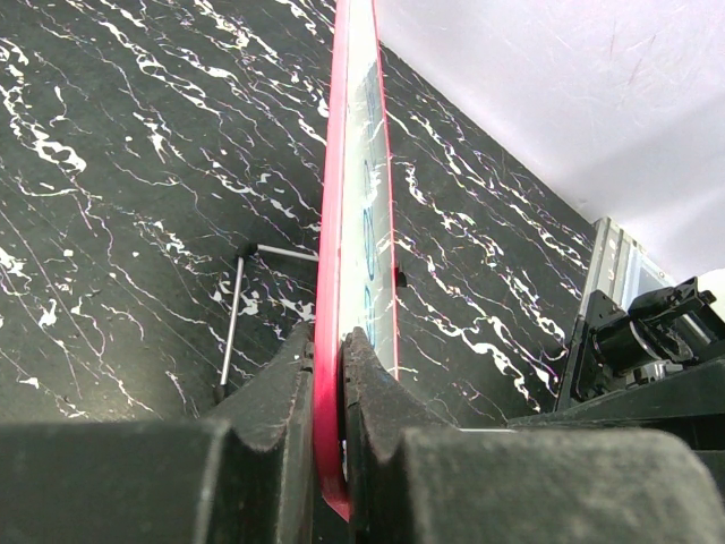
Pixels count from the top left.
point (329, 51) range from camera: 678 mm
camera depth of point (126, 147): 432 mm
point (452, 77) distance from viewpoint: 781 mm
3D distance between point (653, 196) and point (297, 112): 559 mm
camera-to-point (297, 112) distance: 577 mm
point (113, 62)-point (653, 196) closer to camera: Point (113, 62)
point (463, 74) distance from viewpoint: 772 mm
